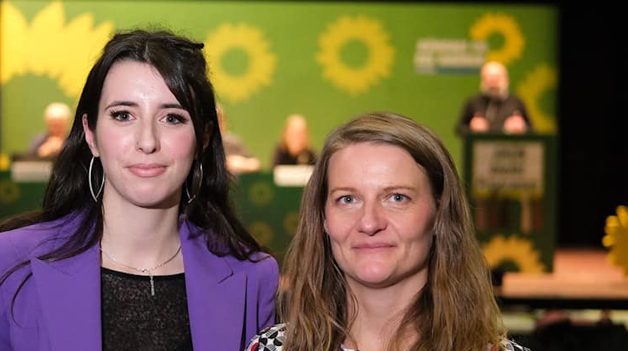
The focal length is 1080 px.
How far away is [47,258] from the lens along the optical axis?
1.99 meters

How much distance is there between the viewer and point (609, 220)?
8.58 m

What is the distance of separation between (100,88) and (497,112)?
7.49m

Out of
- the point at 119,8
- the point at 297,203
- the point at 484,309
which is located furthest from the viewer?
the point at 119,8

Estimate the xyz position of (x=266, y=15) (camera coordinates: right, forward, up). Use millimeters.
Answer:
(-502, 11470, 1704)

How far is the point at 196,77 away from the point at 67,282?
451 millimetres

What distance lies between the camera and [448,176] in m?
1.79

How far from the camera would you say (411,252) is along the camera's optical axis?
1759 millimetres

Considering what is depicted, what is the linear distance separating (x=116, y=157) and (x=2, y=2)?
9.78m

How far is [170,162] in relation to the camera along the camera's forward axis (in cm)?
198

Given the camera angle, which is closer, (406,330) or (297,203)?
(406,330)

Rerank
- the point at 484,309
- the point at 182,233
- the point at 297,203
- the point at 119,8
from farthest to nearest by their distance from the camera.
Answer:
the point at 119,8 > the point at 297,203 > the point at 182,233 > the point at 484,309

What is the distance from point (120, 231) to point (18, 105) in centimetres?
960

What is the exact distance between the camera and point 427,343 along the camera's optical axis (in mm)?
1750

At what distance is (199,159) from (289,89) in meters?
9.52

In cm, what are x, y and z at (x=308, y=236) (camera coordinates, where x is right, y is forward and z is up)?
(-1, 189, -11)

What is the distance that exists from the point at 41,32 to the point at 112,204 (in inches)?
379

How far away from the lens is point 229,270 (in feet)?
6.94

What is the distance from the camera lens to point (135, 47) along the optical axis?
2.00m

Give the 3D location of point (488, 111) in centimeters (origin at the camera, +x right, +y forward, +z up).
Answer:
(149, 925, 55)

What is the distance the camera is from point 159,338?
2.02 meters

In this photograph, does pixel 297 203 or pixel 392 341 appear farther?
pixel 297 203

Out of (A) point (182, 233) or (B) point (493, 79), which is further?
(B) point (493, 79)
